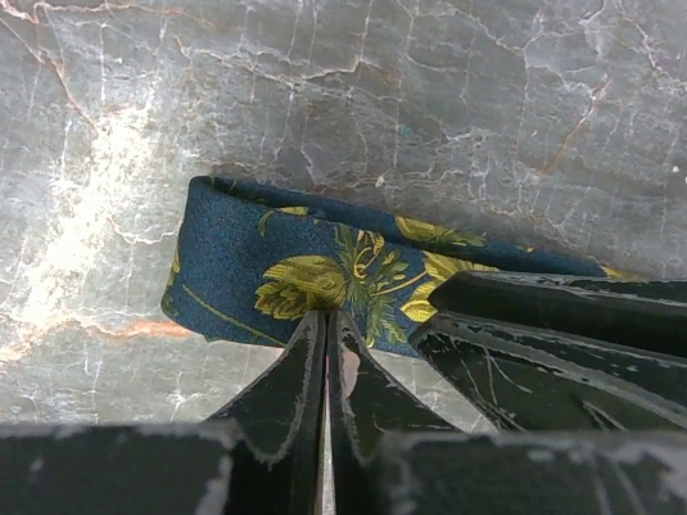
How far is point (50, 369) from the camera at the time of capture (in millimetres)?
176

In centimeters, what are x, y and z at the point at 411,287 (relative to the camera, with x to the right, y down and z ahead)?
(2.1, 0.9, 17.3)

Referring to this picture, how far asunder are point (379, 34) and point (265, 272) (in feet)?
0.28

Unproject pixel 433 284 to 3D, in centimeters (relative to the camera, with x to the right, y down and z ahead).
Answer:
(2.8, 0.8, 17.5)

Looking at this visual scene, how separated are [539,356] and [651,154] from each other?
0.454ft

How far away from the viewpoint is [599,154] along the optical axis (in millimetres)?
202

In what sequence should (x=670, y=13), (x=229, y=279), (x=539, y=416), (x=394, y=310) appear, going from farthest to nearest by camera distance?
(x=670, y=13), (x=394, y=310), (x=229, y=279), (x=539, y=416)

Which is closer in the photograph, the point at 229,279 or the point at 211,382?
the point at 229,279

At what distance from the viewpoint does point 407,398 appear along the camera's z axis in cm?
8.9

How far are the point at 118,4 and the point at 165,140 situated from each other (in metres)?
0.04

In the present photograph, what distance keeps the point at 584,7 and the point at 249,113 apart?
0.12 metres

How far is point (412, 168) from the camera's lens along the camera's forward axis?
0.19 metres

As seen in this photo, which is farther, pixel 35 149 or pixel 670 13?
pixel 670 13

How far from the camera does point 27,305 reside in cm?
17.0

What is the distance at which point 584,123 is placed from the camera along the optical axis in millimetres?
198

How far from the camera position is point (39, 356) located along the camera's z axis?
174 mm

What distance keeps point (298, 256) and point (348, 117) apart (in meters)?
0.05

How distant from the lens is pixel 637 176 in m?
0.21

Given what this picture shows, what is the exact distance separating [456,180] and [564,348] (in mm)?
96

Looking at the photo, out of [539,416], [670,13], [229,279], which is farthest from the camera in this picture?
[670,13]

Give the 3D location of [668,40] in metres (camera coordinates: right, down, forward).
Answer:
(0.116, -0.078, 0.199)

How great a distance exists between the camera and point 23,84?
0.16 metres

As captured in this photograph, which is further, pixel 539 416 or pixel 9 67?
pixel 9 67
